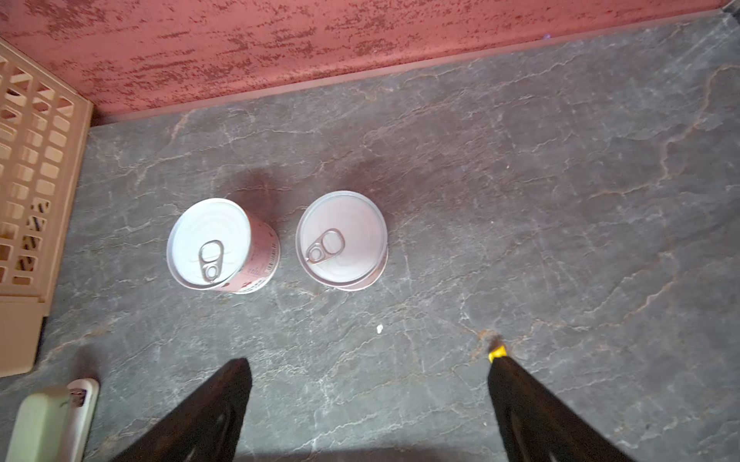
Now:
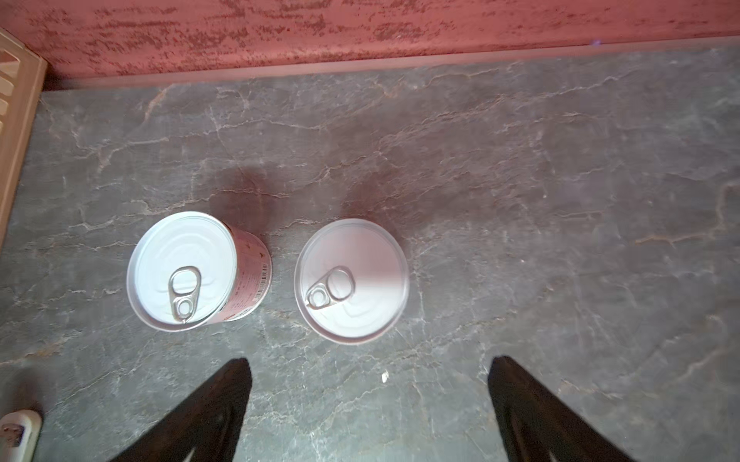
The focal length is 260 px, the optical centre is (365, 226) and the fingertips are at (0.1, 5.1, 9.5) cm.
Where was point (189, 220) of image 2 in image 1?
[213, 205]
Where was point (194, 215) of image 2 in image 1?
[216, 201]
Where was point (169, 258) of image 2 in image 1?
[198, 235]
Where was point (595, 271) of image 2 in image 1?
[556, 224]
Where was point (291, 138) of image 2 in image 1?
[291, 142]
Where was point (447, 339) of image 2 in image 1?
[431, 293]
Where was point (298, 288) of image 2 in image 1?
[299, 249]
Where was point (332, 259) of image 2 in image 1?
[325, 224]
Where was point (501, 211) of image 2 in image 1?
[470, 182]
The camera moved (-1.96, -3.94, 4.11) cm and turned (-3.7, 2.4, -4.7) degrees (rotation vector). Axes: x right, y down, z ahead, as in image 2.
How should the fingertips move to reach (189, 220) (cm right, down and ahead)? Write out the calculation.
Match in image 1: (213, 205)
Lens distortion: small
Without the rotation = (213, 205) rotated by (3.7, -2.4, 4.7) degrees = (200, 174)
Shift in y = 174 - 220 = -46 px
Pixels from centre = 174 - 226 = -52 px
Depth = (focal length · move down - pixels from centre · move ahead) / shift = (260 · (-3.94) - (-52) · 4.11) / (-46) = (-1024.4 - (-213.72)) / (-46) = -810.68 / (-46) = 17.6 cm
Right of the camera = (x - centre x) · depth / focal length = (189 - 365) · 17.6 / 260 = -11.9 cm
Down from the camera = (y - centre y) · depth / focal length = (220 - 226) · 17.6 / 260 = -0.4 cm
From the fingertips = (right, down, depth) - fingertips = (-11.9, -0.4, 17.6) - (0.1, 5.1, 9.5) = (-12.0, -5.5, 8.1) cm
If I closed now, would that point be between the fingertips? no
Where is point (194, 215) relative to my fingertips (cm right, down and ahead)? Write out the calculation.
Match in image 1: (216, 201)
Lens distortion: small
Without the rotation = (216, 201) rotated by (3.7, -2.4, 4.7) degrees = (203, 170)
Shift in y = 170 - 215 = -45 px
Pixels from centre = 170 - 226 = -56 px
Depth = (focal length · move down - pixels from centre · move ahead) / shift = (260 · (-3.94) - (-56) · 4.11) / (-45) = (-1024.4 - (-230.16)) / (-45) = -794.24 / (-45) = 17.6 cm
Right of the camera = (x - centre x) · depth / focal length = (194 - 365) · 17.6 / 260 = -11.6 cm
Down from the camera = (y - centre y) · depth / focal length = (215 - 226) · 17.6 / 260 = -0.7 cm
From the fingertips = (right, down, depth) - fingertips = (-11.6, -0.7, 17.6) - (0.1, 5.1, 9.5) = (-11.7, -5.8, 8.1) cm
If I closed now, would that point be between the fingertips? no
